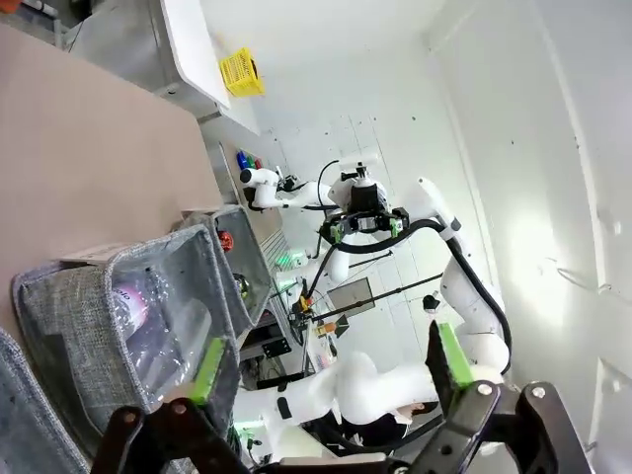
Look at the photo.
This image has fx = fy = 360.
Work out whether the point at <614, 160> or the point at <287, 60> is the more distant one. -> The point at <287, 60> sits farther back.
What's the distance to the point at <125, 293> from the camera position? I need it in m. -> 0.34 m, roughly.
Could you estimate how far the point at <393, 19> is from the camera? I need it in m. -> Approximately 2.47 m.
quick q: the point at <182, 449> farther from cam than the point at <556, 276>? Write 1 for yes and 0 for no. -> 0
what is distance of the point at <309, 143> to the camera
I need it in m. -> Roughly 3.36 m from the viewpoint.
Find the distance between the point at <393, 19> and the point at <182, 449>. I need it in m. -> Straight line: 3.10 m.
